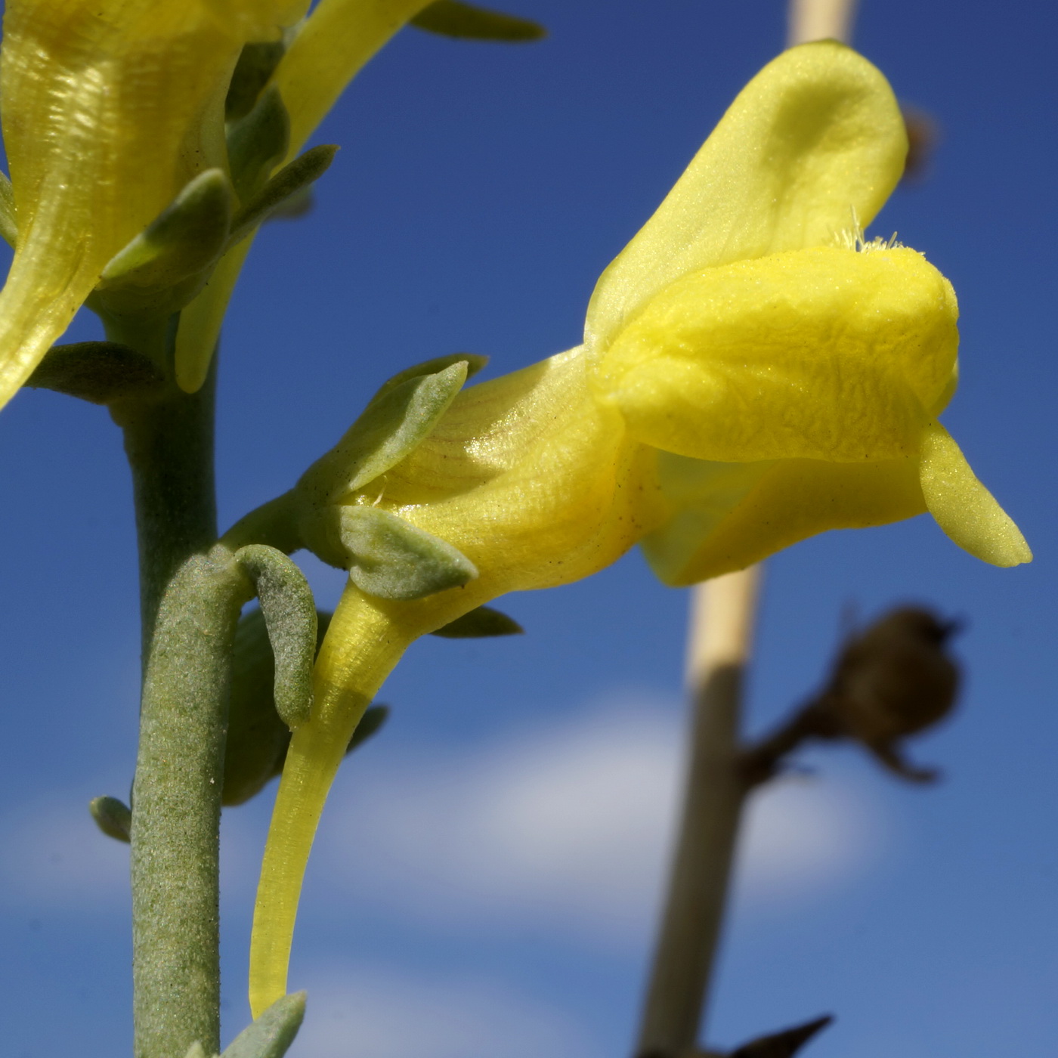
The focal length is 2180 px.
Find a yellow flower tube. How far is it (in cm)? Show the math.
Position in the image: (679, 412)
Endpoints: (250, 975), (901, 167)
Apparent span = √((901 - 250)² + (975 - 167)²) = 1038 px
Real span ≈ 2.5 cm
Depth = focal length · real span / apparent span = 2180 · 2.5 / 1038 = 5.3 cm
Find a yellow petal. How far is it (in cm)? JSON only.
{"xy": [787, 357], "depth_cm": 5.1}
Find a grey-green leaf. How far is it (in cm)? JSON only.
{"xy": [286, 626], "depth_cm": 4.8}
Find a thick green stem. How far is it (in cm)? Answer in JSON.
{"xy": [167, 470], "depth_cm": 5.1}
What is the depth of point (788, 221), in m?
0.06
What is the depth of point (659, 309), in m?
0.05
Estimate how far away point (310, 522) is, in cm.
5.0
